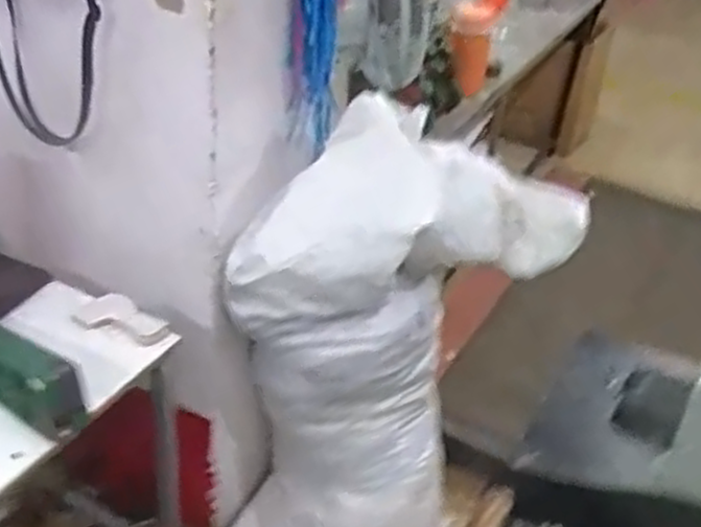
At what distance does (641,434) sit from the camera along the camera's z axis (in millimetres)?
917

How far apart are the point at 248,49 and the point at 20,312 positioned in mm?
598

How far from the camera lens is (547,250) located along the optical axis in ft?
4.853

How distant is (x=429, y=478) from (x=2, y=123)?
122.3 centimetres

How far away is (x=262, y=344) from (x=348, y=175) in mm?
384

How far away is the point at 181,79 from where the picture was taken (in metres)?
1.387

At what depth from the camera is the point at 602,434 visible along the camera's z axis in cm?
92.9

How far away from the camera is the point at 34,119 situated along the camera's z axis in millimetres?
1434

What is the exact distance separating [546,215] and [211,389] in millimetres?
767

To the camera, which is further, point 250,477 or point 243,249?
point 250,477

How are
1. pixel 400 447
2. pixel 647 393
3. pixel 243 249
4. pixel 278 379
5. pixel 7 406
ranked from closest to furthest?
pixel 647 393, pixel 7 406, pixel 243 249, pixel 278 379, pixel 400 447

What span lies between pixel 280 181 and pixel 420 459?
720mm

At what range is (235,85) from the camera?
1395mm

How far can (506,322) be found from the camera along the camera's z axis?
2543 mm

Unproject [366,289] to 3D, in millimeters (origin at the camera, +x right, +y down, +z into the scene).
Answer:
(26, 43, 1391)

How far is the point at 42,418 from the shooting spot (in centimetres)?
116.9

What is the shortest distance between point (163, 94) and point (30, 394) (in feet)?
1.923

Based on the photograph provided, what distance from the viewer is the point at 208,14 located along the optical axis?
1.267 metres

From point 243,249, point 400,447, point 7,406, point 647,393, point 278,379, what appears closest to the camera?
point 647,393

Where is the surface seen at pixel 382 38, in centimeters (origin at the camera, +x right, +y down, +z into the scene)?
(7.8, -54.8, 202.8)

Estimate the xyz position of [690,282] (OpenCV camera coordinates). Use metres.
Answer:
(0.936, 0.053, 2.362)

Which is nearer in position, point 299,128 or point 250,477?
point 299,128
